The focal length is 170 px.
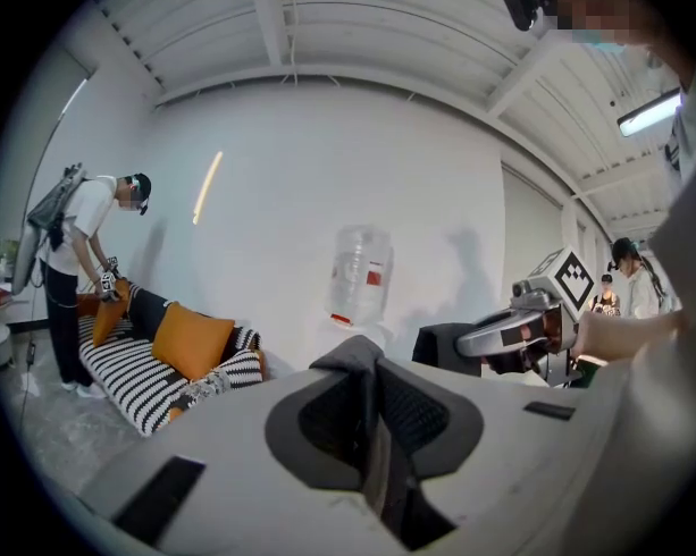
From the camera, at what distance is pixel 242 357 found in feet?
2.57

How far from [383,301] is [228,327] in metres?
0.91

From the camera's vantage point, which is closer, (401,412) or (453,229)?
(401,412)

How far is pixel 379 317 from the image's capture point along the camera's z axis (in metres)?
1.00

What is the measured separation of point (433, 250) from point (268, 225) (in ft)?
3.45

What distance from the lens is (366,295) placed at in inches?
29.29

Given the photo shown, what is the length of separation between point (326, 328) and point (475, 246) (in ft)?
3.74

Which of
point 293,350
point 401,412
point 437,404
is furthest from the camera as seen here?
point 293,350

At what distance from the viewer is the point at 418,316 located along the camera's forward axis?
101.4 cm

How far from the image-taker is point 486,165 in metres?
1.04

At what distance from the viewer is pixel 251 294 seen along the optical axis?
980 mm

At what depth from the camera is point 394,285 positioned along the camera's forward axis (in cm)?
101.1

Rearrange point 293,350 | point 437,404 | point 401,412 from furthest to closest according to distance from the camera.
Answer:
point 293,350 > point 401,412 > point 437,404

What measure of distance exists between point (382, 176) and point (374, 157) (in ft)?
0.53

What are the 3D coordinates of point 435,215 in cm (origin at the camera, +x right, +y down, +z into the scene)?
(58.1, -42.4, 102.2)

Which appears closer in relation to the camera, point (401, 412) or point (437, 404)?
point (437, 404)

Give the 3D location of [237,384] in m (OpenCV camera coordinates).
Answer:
(-0.493, 0.469, 0.627)

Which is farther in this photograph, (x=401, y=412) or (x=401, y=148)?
(x=401, y=148)

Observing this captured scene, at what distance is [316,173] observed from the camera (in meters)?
1.00

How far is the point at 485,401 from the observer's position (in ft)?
0.15

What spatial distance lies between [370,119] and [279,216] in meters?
1.00

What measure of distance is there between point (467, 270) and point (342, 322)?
0.93m

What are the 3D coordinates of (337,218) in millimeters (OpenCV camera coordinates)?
(-64, -361, 1001)
